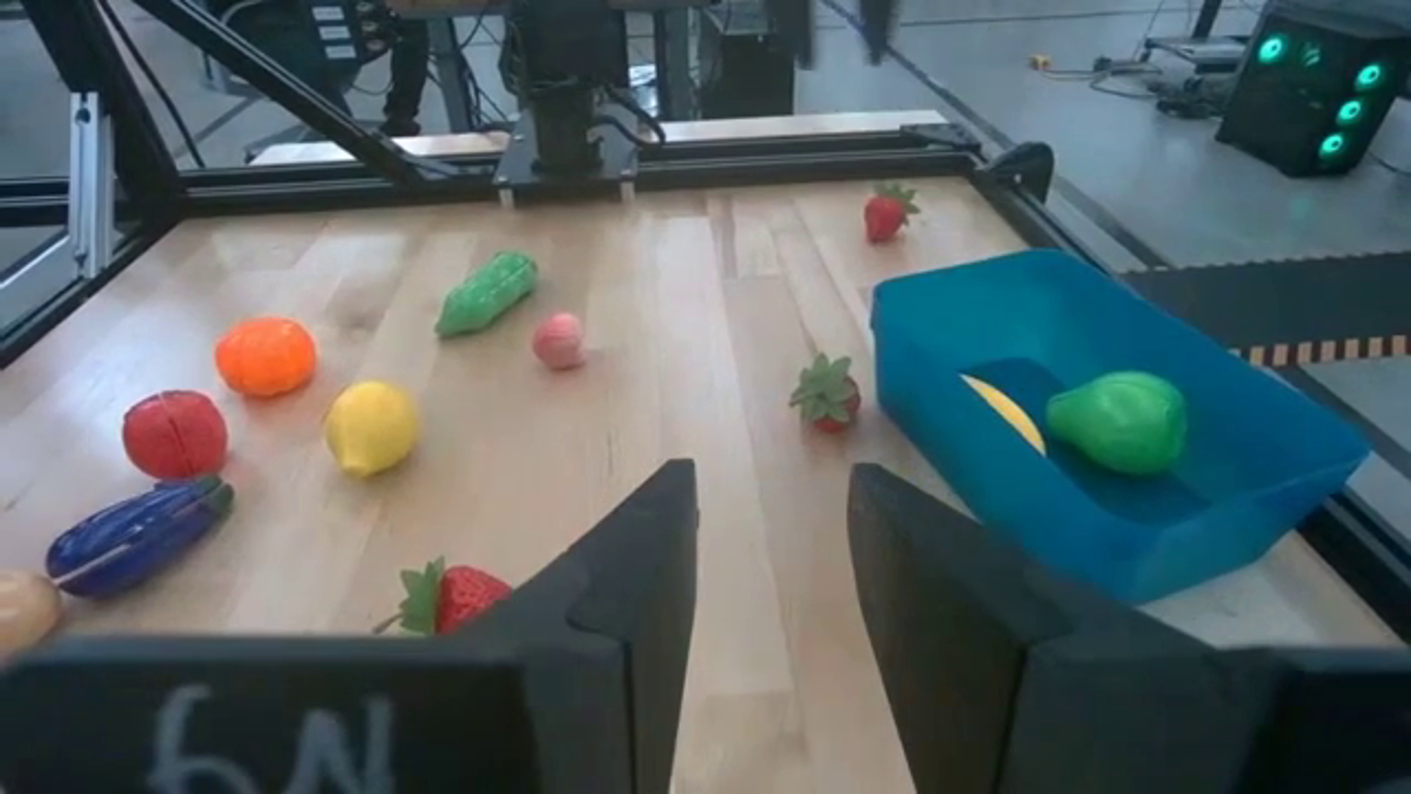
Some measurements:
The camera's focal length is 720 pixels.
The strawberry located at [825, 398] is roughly 0.036 m across.
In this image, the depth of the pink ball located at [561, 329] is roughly 0.431 m.
